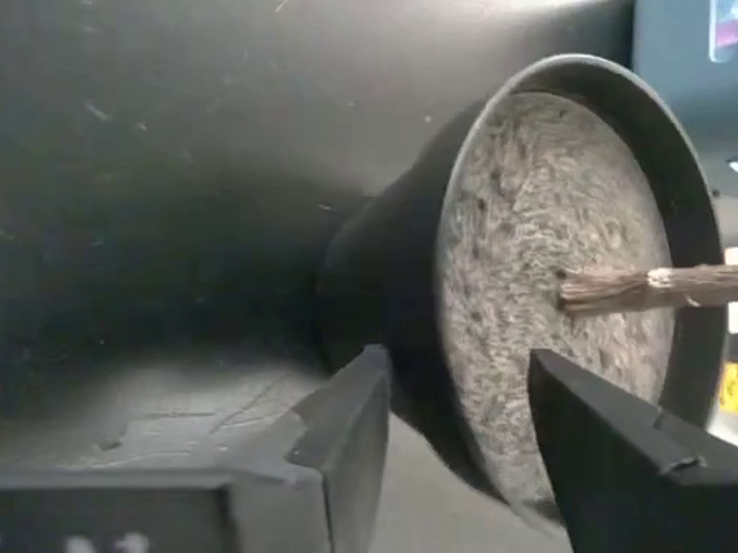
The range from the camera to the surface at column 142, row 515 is 3.7 cm.
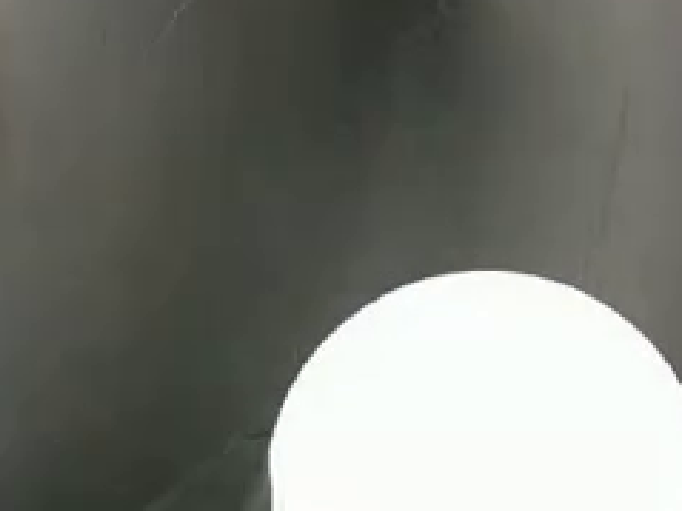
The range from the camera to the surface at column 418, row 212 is 18.2 cm.
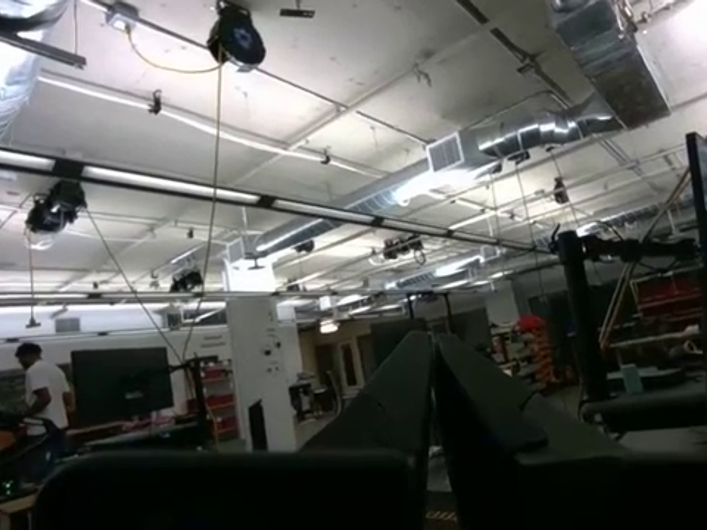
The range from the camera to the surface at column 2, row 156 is 265.4 cm.
